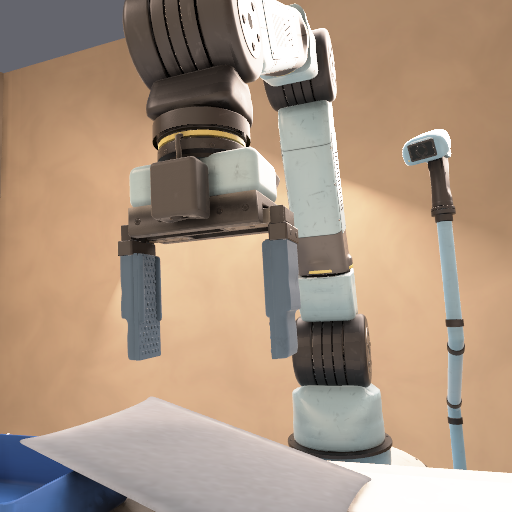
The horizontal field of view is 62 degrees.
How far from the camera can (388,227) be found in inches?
80.47

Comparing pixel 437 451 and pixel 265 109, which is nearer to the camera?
pixel 437 451

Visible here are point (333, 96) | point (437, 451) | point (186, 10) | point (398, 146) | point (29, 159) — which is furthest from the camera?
point (29, 159)

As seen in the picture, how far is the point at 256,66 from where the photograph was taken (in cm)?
31.5

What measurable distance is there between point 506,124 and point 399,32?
2.264 ft

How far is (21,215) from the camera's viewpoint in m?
2.81

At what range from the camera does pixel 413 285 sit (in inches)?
78.02

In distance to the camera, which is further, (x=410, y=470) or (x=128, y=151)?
(x=128, y=151)

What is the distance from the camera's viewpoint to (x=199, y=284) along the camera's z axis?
2340 mm

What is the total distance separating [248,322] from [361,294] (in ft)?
1.95

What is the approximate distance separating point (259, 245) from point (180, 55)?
77.18 inches

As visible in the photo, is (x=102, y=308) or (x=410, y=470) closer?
(x=410, y=470)

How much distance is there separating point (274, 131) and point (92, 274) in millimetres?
1364

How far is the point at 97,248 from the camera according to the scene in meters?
2.59

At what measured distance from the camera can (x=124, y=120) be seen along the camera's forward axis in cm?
261.6

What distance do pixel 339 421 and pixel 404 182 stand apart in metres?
1.57

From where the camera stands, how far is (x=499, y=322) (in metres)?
1.85

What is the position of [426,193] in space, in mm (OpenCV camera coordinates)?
(797, -292, 2003)

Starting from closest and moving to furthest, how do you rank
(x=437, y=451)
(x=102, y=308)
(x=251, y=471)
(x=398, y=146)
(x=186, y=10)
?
(x=186, y=10) → (x=251, y=471) → (x=437, y=451) → (x=398, y=146) → (x=102, y=308)

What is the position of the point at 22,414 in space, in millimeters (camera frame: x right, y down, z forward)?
(-1442, 979, 2648)

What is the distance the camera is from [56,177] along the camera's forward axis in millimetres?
2748

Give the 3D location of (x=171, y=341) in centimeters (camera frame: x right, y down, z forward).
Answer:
(-46.6, 47.1, 236.2)

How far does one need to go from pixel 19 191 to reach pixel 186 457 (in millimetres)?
2892
